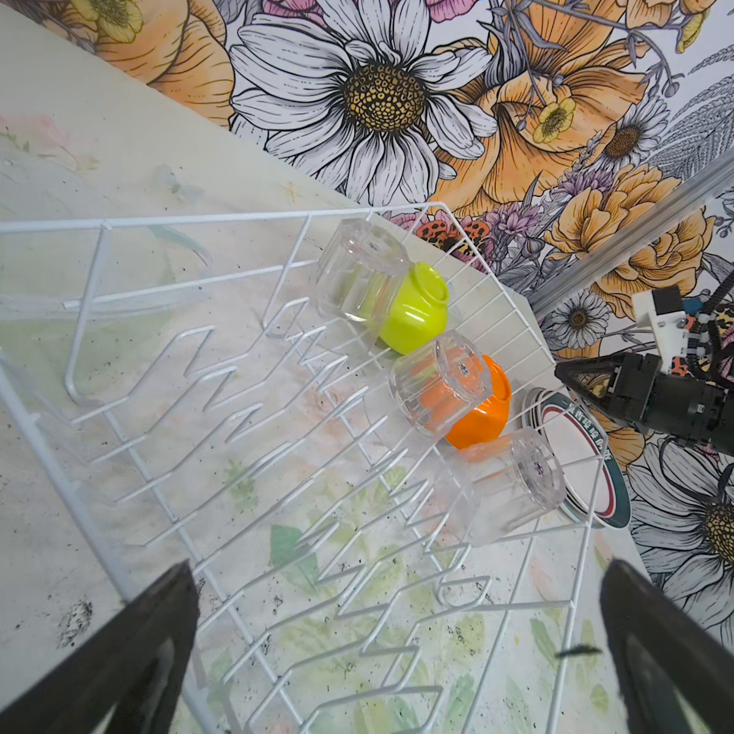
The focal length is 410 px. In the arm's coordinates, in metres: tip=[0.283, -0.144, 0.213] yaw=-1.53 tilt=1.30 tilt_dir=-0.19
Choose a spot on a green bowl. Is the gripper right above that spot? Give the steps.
Green bowl: pixel (414, 318)
Going straight down, the gripper lands at: (137, 692)
Offset right in the picture ~ 0.131 m
Offset up in the picture ~ 0.291 m
Picture right, in the arm's axes = (cos(yaw), sin(yaw)) = (cos(-1.53), sin(-1.53)) = (0.041, -0.999)
Picture up, in the arm's axes = (-sin(yaw), cos(yaw)) = (0.999, 0.041)
Move = offset right * picture right + offset up * picture up = 0.131 * (0.041, -0.999) + 0.291 * (0.999, 0.041) = (0.296, -0.119) m
New position = tip + move = (0.283, -0.144) + (0.296, -0.119) = (0.579, -0.263) m
Length of the move = sqrt(0.296**2 + (-0.119)**2) = 0.319 m
Lined up (within 0.02 m)? 0.319 >= 0.02, so no
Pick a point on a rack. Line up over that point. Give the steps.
Rack: pixel (274, 438)
Going straight down, the gripper lands at: (137, 692)
Offset right in the picture ~ 0.038 m
Offset up in the picture ~ 0.152 m
Picture right, in the arm's axes = (cos(yaw), sin(yaw)) = (cos(-1.53), sin(-1.53)) = (0.041, -0.999)
Picture up, in the arm's axes = (-sin(yaw), cos(yaw)) = (0.999, 0.041)
Move = offset right * picture right + offset up * picture up = 0.038 * (0.041, -0.999) + 0.152 * (0.999, 0.041) = (0.153, -0.032) m
New position = tip + move = (0.283, -0.144) + (0.153, -0.032) = (0.436, -0.176) m
Length of the move = sqrt(0.153**2 + (-0.032)**2) = 0.156 m
Already lined up (within 0.02 m)? 0.156 >= 0.02, so no
